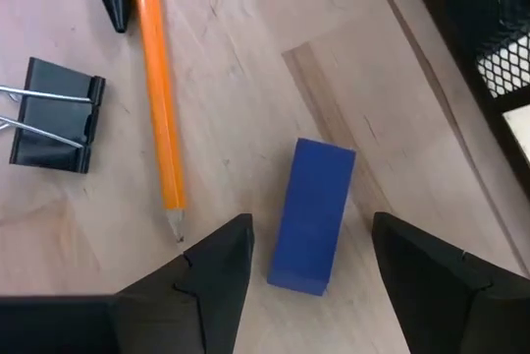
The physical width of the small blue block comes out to 1.9 centimeters.
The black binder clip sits 9.8 centimeters from the camera.
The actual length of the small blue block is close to 4.7 centimeters.
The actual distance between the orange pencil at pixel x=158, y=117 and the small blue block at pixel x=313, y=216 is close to 5.8 centimeters.
